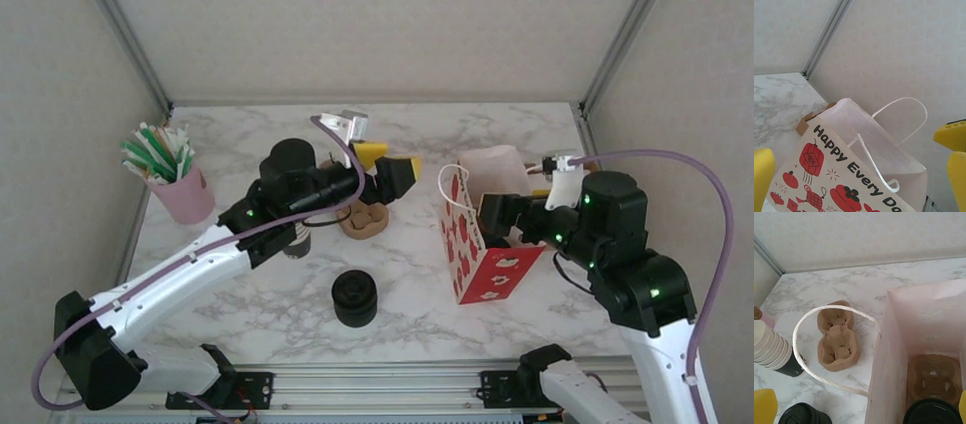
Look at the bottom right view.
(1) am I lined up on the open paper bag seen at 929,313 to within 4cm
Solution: no
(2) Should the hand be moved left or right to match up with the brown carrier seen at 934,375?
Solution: right
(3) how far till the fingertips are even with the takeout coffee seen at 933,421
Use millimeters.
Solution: around 112mm
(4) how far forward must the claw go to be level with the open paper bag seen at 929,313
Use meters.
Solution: around 0.187m
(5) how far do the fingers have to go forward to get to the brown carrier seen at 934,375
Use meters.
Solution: around 0.267m
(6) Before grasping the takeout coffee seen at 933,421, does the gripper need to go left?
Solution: no
